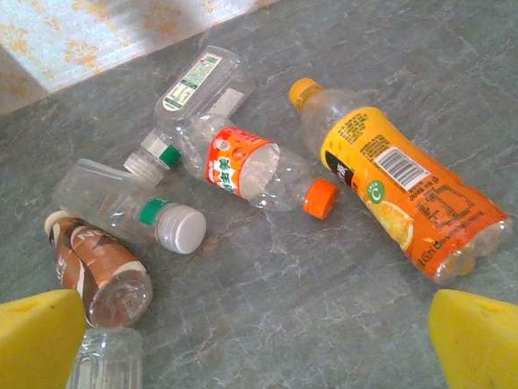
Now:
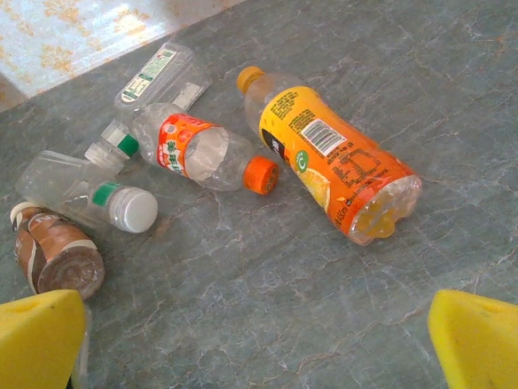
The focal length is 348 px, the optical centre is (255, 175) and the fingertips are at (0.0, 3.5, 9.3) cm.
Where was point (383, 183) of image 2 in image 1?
[479, 227]
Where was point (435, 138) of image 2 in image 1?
[510, 166]
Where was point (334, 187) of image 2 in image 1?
[419, 226]
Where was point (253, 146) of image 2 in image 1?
[306, 163]
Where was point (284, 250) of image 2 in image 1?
[347, 280]
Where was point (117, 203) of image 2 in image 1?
[167, 224]
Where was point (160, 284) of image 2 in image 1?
[211, 309]
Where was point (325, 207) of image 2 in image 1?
[403, 244]
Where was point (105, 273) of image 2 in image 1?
[152, 295]
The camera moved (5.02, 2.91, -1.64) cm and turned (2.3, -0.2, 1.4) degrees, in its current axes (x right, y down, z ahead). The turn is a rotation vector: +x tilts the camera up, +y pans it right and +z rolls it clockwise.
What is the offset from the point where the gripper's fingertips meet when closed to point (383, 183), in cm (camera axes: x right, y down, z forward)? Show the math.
Same point in image 1: (479, 227)
Lens distortion: small
Without the rotation = (479, 227) rotated by (-2.3, 0.2, -1.4) degrees = (484, 236)
Parallax in x = 484 − 383 = 101 px
Pixels from centre = 484 − 255 = 229 px
Depth = (focal length × move right − pixels from centre × move ahead) / parallax = (348 × 5.02 − 229 × (-1.64)) / 101 = (1746.96 − (-375.56)) / 101 = 2122.52 / 101 = 21.0 cm
Right of the camera = (x − centre x) × depth / focal length = (383 − 255) × 21.0 / 348 = 7.7 cm
Down from the camera = (y − centre y) × depth / focal length = (183 − 175) × 21.0 / 348 = 0.5 cm
Offset = (right, down, depth) − fingertips = (7.7, 0.5, 21.0) − (0.0, 3.5, 9.3) = (7.7, -3.0, 11.7) cm
Between the fingers? no
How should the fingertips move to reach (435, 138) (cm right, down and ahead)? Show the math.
Same point in image 1: (510, 166)
Lens distortion: small
Without the rotation = (510, 166) rotated by (-2.3, 0.2, -1.4) degrees = (512, 174)
Parallax in x = 512 − 435 = 77 px
Pixels from centre = 512 − 255 = 257 px
Depth = (focal length × move right − pixels from centre × move ahead) / parallax = (348 × 5.02 − 257 × (-1.64)) / 77 = (1746.96 − (-421.48)) / 77 = 2168.44 / 77 = 28.2 cm
Right of the camera ≈ 14.8 cm
Down from the camera ≈ -3.1 cm
Offset = (right, down, depth) − fingertips = (14.8, -3.1, 28.2) − (0.0, 3.5, 9.3) = (14.8, -6.6, 18.9) cm
Between the fingers? no
